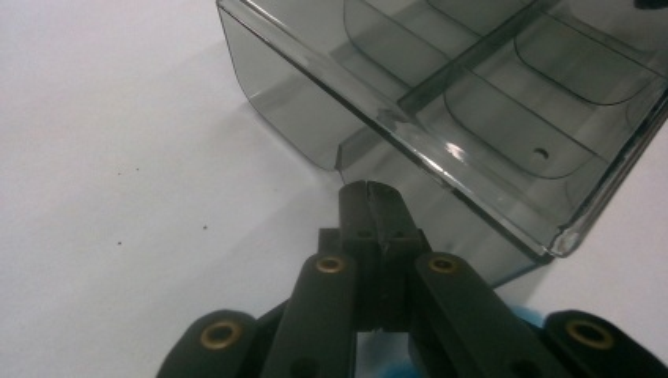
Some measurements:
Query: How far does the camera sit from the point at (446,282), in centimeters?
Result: 6.4 cm.
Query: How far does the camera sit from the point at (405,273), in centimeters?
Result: 7.5 cm.
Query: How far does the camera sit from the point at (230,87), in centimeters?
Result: 15.6 cm.
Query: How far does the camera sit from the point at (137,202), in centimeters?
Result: 12.5 cm.
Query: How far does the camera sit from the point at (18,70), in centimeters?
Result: 15.3 cm.
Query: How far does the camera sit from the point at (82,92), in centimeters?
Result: 14.9 cm.
